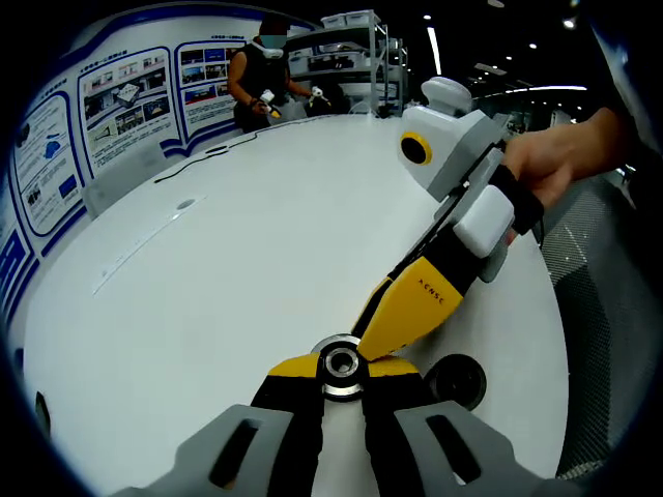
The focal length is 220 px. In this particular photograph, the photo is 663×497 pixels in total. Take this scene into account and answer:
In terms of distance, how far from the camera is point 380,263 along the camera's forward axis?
0.683ft

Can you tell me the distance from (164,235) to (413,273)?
0.36m

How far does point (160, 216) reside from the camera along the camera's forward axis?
326mm

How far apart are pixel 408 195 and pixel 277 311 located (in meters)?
0.26

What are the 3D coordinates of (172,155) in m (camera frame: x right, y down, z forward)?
(-1.552, -0.928, 1.487)

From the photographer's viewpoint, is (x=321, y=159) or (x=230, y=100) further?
(x=230, y=100)

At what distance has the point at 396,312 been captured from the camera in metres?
0.10

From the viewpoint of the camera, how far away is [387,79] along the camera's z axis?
2.11 meters

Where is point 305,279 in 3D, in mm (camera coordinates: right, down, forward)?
(-29, 23, 197)

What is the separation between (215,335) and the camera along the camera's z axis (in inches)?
5.95

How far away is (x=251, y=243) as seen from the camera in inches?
9.50

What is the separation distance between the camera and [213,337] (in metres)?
0.15

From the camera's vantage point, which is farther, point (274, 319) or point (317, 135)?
point (317, 135)

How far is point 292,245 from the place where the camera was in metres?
0.23

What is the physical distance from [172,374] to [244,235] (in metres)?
0.18

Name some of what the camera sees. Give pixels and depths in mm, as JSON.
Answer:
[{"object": "held wheel", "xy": [342, 370], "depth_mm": 119}]

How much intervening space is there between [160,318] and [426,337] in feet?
0.80

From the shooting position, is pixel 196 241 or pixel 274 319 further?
pixel 196 241
